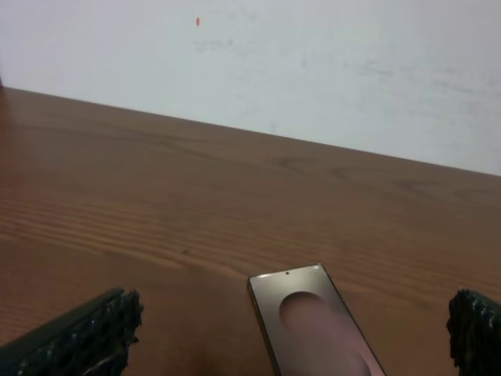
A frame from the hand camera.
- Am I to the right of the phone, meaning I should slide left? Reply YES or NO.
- NO
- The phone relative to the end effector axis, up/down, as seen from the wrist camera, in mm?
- down 157 millimeters
